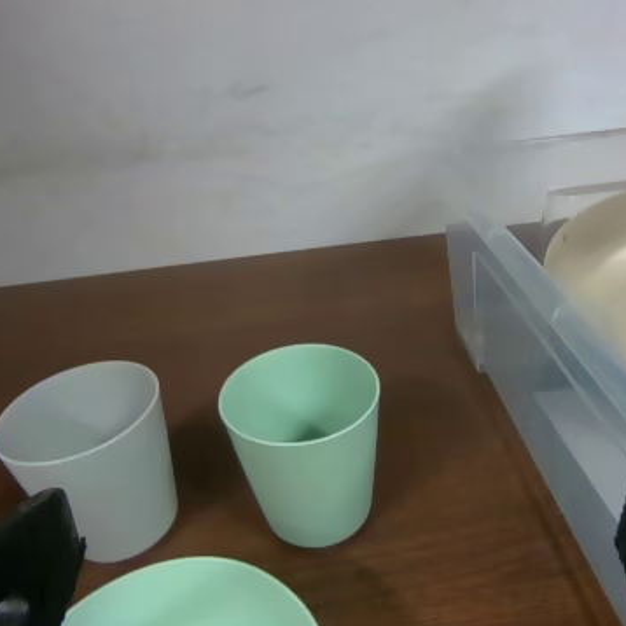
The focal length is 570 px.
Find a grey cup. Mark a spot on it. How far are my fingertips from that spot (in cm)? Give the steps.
Where the fingertips would meet: at (350, 517), depth ≈ 9.5 cm
Grey cup: at (86, 459), depth ≈ 24.4 cm
Forward = object depth − fingertip depth = 24.4 − 9.5 = 14.9 cm
Right of the fingertips ≈ -11.6 cm
Down from the fingertips ≈ 2.8 cm
Total distance = √(forward² + right² + down²) = √(14.9² + (-11.6)² + 2.8²) = 19.1 cm
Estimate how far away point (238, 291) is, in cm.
55.6
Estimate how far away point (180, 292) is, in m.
0.564
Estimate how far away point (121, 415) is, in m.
0.315
